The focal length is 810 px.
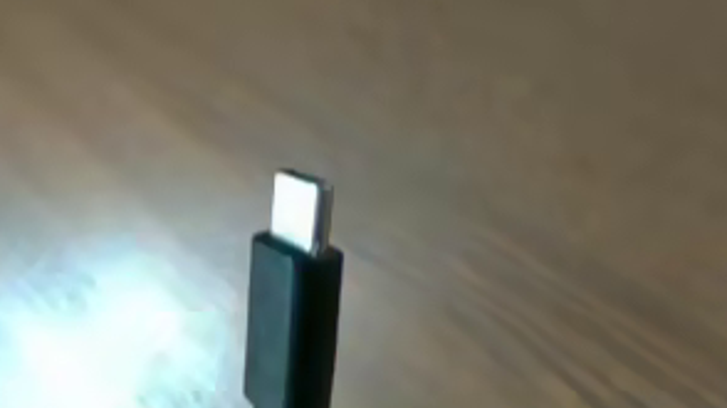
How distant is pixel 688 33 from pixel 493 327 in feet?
0.42

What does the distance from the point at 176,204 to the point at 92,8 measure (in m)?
0.15

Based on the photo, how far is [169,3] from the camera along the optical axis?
44.2 centimetres

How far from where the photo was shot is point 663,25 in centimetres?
30.4

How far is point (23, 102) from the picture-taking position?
500 millimetres

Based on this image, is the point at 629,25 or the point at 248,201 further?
the point at 248,201

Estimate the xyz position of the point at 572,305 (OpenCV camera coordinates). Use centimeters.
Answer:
(7.6, 3.7, 30.4)

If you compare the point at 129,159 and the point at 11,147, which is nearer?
the point at 129,159

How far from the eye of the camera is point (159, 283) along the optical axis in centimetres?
41.4

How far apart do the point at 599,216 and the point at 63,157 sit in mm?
317

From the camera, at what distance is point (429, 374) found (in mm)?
329

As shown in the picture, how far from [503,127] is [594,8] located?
0.06 metres

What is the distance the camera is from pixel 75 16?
48.6 centimetres

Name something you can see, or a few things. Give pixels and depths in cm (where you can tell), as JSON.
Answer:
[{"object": "thin black charger cable", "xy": [293, 347]}, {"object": "brown wooden table", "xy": [691, 80], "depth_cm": 29.6}]

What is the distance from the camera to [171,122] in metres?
0.43

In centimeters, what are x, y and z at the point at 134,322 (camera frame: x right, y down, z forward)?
(-12.2, 6.3, 41.8)

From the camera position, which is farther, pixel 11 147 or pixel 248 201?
pixel 11 147

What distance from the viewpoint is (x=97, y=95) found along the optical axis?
462 millimetres
